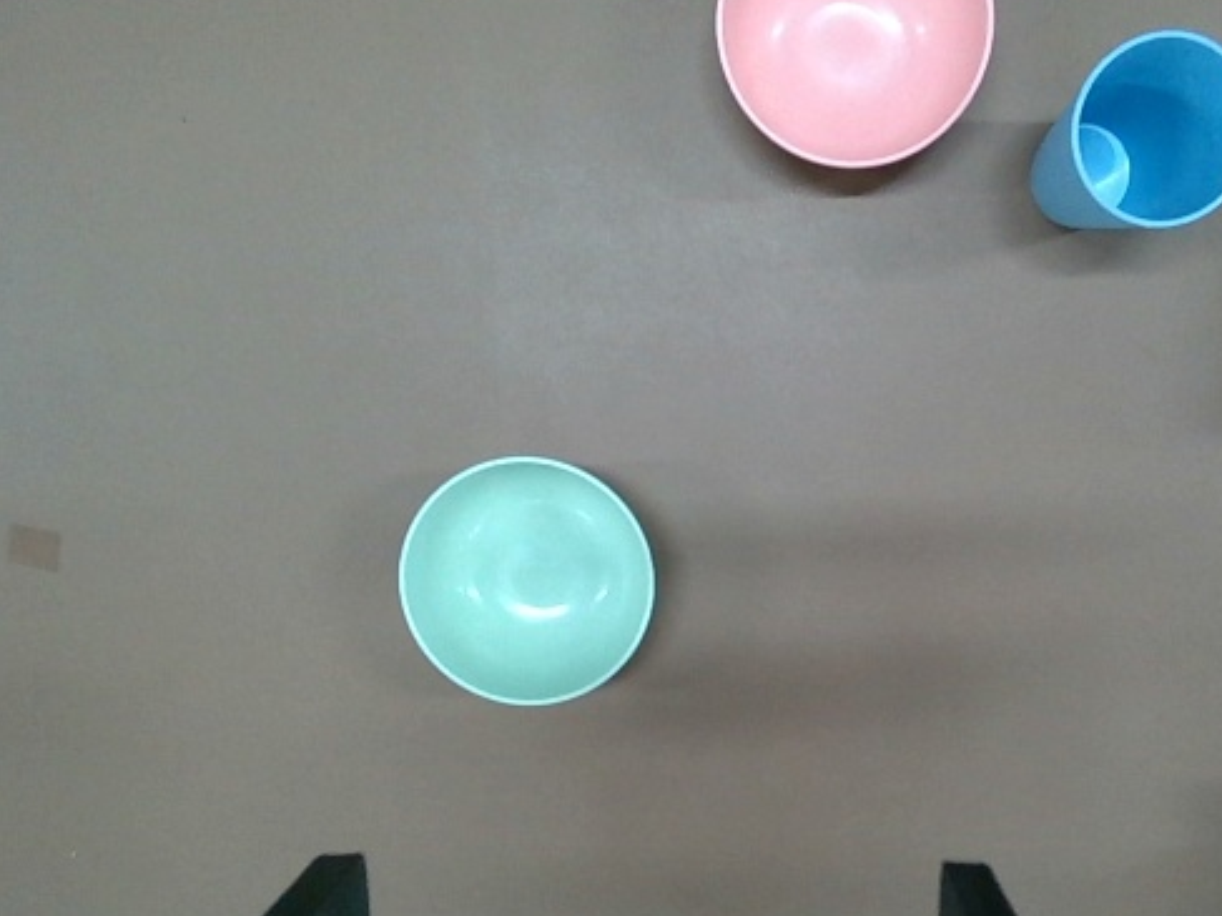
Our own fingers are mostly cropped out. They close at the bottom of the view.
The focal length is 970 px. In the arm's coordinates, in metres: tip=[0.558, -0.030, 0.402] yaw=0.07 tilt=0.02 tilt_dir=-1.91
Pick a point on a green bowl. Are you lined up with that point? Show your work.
Green bowl: at (528, 563)
Going straight down, the gripper lands at: (706, 537)
Error right in the picture ≈ -0.103 m
Error up in the picture ≈ -0.013 m
Picture right, in the arm's axes = (cos(yaw), sin(yaw)) = (cos(0.07), sin(0.07)) = (0.998, 0.070)
Picture up, in the arm's axes = (-sin(yaw), cos(yaw)) = (-0.070, 0.998)
Move = error right × picture right + error up × picture up = -0.103 × (0.998, 0.070) + (-0.013) × (-0.070, 0.998) = (-0.102, -0.020) m
Goal = tip + move = (0.558, -0.030) + (-0.102, -0.020) = (0.456, -0.050) m
Length of the move = √((-0.102)² + (-0.020)²) = 0.104 m
Lined up (within 0.02 m)? 0.104 ≥ 0.02, so no
